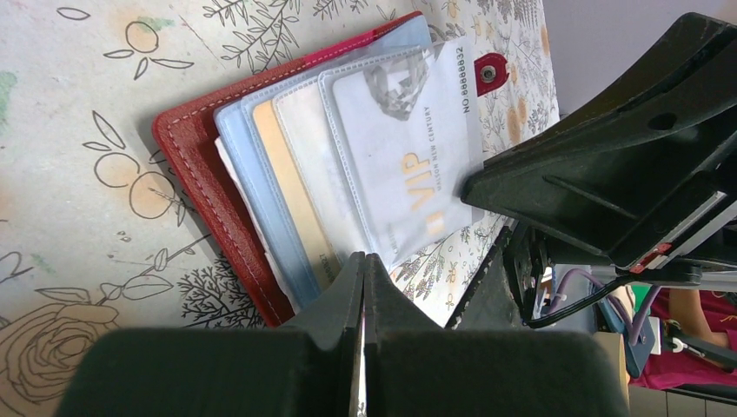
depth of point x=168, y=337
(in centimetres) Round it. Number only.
3

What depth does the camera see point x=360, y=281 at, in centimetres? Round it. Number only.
11

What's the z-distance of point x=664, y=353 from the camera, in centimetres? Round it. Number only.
116

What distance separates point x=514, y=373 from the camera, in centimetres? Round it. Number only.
3

